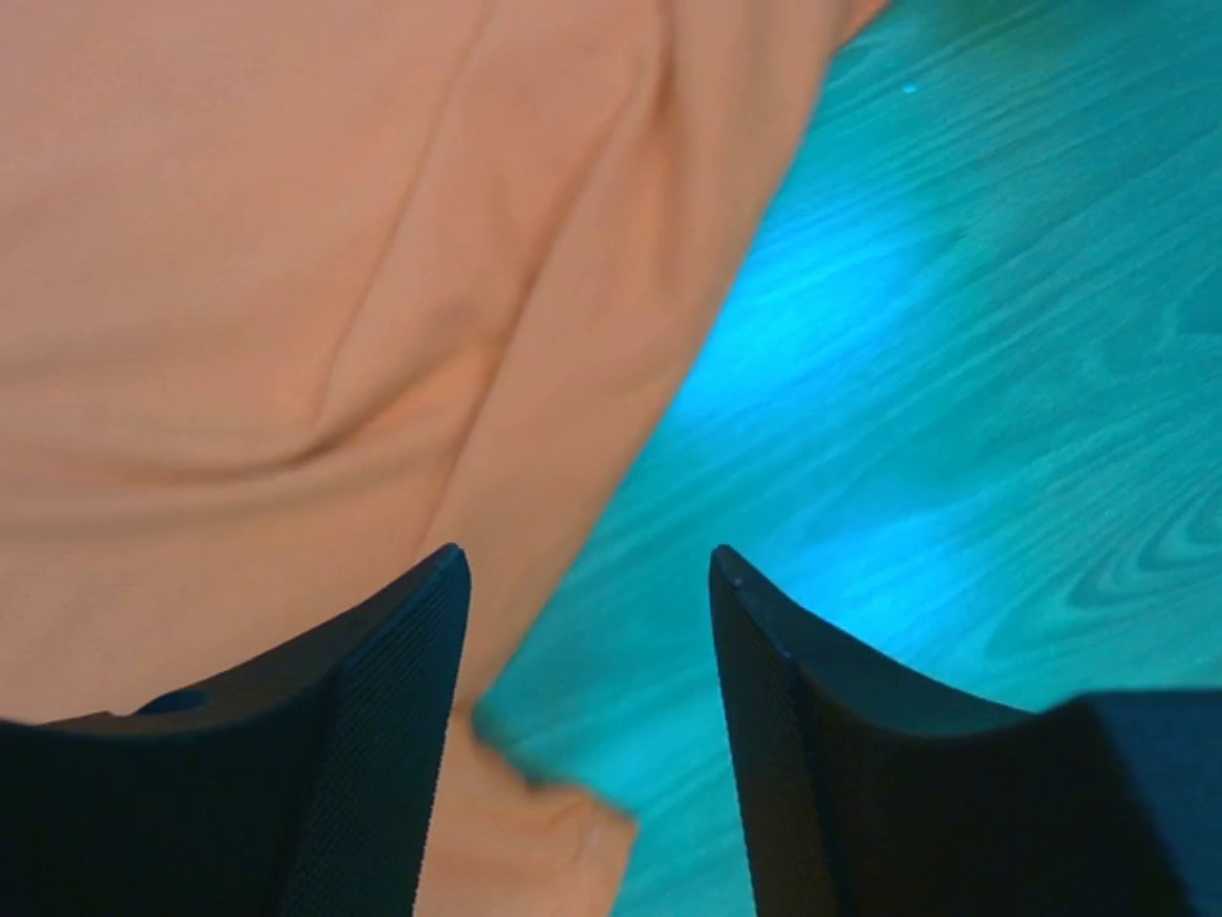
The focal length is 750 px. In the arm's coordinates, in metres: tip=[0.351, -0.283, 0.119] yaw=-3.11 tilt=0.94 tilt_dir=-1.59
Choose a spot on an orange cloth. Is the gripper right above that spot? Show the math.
Orange cloth: pixel (367, 276)
Spot straight below the gripper: (579, 543)
Gap right in the image ~ -0.069 m
Gap up in the image ~ 0.087 m
Image right, in the arm's axes = (cos(yaw), sin(yaw)) = (cos(-3.11), sin(-3.11)) = (-1.000, -0.032)
Image up, in the arm's axes = (-sin(yaw), cos(yaw)) = (0.032, -1.000)
Move = gap right * image right + gap up * image up = -0.069 * (-1.000, -0.032) + 0.087 * (0.032, -1.000) = (0.072, -0.085) m
New position = tip + move = (0.351, -0.283) + (0.072, -0.085) = (0.423, -0.368) m
Length of the move = sqrt(0.072**2 + (-0.085)**2) = 0.111 m
Lined up (within 0.02 m)? 0.111 >= 0.02, so no
